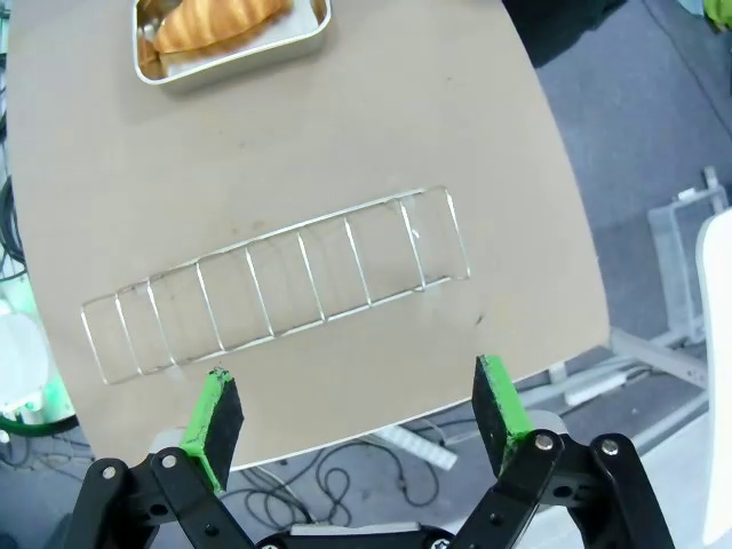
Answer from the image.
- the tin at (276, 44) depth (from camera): 0.309 meters
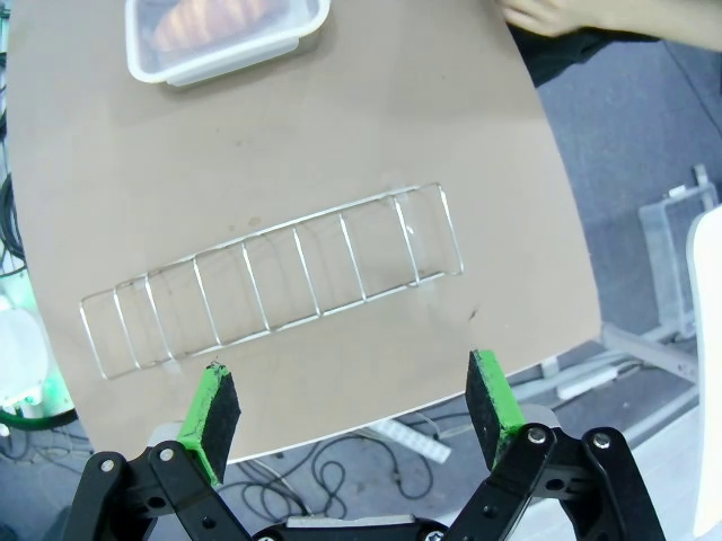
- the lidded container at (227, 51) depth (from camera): 0.312 meters
